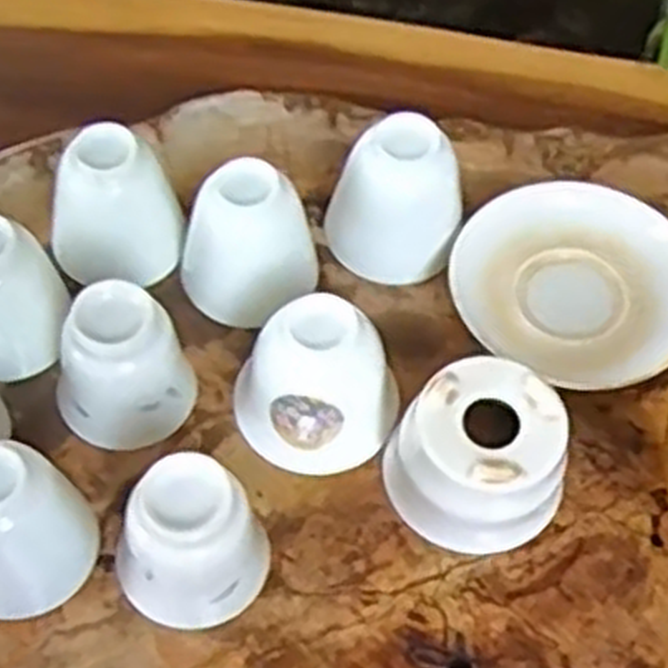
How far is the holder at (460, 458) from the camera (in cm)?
35.1
